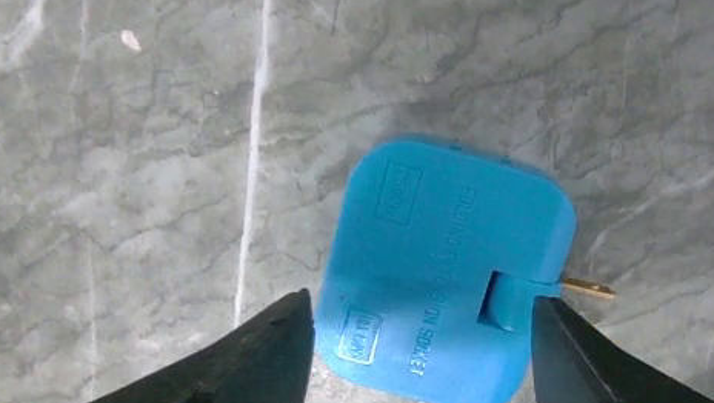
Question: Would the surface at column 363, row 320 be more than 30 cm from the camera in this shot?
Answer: No

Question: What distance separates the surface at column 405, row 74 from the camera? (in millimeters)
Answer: Around 169 mm

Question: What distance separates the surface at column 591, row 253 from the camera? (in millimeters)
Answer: Around 170 mm

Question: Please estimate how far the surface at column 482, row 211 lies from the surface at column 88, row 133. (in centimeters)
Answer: Around 10.6 cm

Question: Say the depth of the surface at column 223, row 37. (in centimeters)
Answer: Around 17.5 cm

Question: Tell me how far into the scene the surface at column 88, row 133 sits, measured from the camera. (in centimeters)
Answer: Around 18.7 cm

